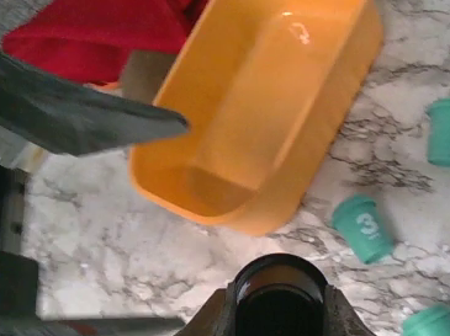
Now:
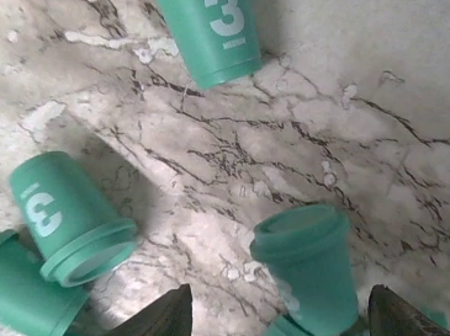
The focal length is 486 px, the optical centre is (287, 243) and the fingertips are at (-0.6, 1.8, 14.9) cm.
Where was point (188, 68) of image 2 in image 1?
[356, 255]
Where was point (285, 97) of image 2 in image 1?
[410, 260]
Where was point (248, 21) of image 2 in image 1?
[381, 227]
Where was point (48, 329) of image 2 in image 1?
out of view
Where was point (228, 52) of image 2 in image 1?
[372, 241]
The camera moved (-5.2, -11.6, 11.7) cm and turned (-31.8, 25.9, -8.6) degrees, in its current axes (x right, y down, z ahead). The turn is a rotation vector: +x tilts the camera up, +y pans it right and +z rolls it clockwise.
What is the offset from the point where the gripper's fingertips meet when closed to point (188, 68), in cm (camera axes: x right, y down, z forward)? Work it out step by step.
In image 1: (356, 255)
Lens distortion: small
Corrected for the turn = (356, 255) rotated by (31.8, -25.9, 8.6) degrees = (139, -59)
Disparity in y = -59 - 68 = -127 px
Pixels from centre = -59 - 243 = -302 px
Depth = (focal length × move down - pixels from centre × move ahead) / disparity = (486 × (-11.6) - (-302) × 11.7) / (-127) = (-5637.6 - (-3533.4)) / (-127) = -2104.2 / (-127) = 16.6 cm
Right of the camera = (x - centre x) × depth / focal length = (188 - 287) × 16.6 / 486 = -3.4 cm
Down from the camera = (y - centre y) × depth / focal length = (68 - 243) × 16.6 / 486 = -6.0 cm
Offset = (right, down, depth) - fingertips = (-3.4, -6.0, 16.6) - (-0.6, 1.8, 14.9) = (-2.8, -7.8, 1.7) cm
Between the fingers? no
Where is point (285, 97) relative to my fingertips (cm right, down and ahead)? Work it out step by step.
In image 1: (410, 260)
Lens distortion: small
Corrected for the turn = (410, 260) rotated by (31.8, -25.9, 8.6) degrees = (201, -34)
Disparity in y = -34 - 97 = -131 px
Pixels from centre = -34 - 243 = -277 px
Depth = (focal length × move down - pixels from centre × move ahead) / disparity = (486 × (-11.6) - (-277) × 11.7) / (-131) = (-5637.6 - (-3240.9)) / (-131) = -2396.7 / (-131) = 18.3 cm
Right of the camera = (x - centre x) × depth / focal length = (285 - 287) × 18.3 / 486 = -0.1 cm
Down from the camera = (y - centre y) × depth / focal length = (97 - 243) × 18.3 / 486 = -5.5 cm
Offset = (right, down, depth) - fingertips = (-0.1, -5.5, 18.3) - (-0.6, 1.8, 14.9) = (0.5, -7.3, 3.4) cm
Between the fingers? no
